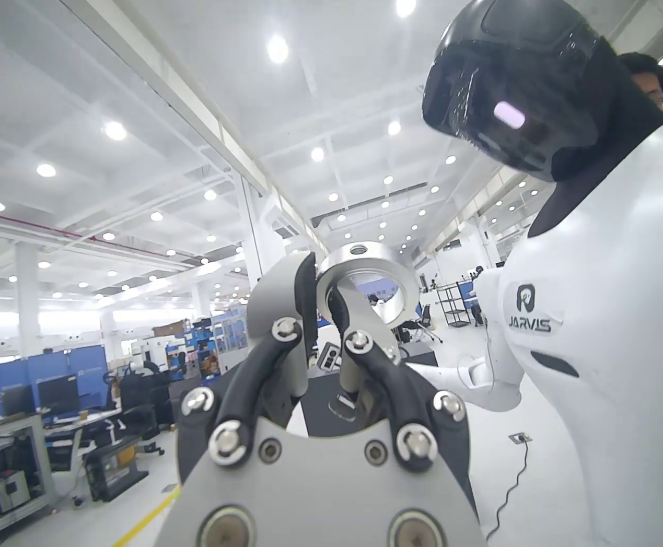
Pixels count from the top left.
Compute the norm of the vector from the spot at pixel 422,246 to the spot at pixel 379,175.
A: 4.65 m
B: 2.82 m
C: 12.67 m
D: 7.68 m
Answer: B
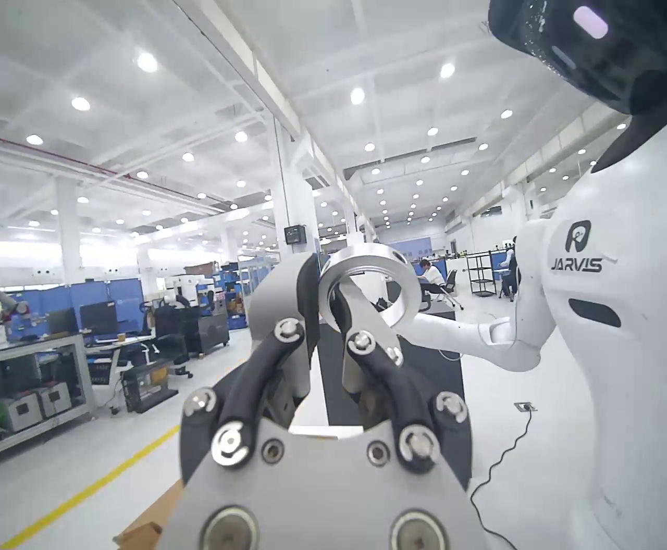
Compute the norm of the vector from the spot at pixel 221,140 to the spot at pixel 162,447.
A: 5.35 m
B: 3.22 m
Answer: A
